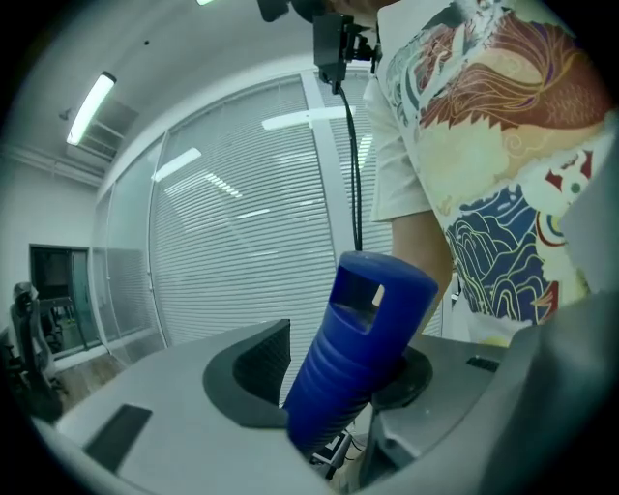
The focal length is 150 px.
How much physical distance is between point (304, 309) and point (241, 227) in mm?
484

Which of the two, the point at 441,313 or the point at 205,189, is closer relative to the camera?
the point at 441,313

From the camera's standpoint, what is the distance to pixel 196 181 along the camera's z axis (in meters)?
0.704

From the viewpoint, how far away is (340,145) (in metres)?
0.623

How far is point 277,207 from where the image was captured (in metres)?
0.649

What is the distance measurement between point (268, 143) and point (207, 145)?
0.467 meters

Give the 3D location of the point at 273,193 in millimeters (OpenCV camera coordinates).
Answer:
(-189, -260, 654)

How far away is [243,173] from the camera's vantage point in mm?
675

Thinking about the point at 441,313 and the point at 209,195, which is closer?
the point at 441,313

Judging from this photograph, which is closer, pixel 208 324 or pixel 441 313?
pixel 441 313

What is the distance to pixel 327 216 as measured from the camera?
62.4 centimetres

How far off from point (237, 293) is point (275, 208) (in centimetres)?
44.7

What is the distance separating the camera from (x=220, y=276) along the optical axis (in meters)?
0.658

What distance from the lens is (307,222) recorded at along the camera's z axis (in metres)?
0.632

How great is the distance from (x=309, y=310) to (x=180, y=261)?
79.5 cm

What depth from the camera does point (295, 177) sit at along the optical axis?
647 mm

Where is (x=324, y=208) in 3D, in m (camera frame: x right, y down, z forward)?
(0.049, -0.178, 0.627)
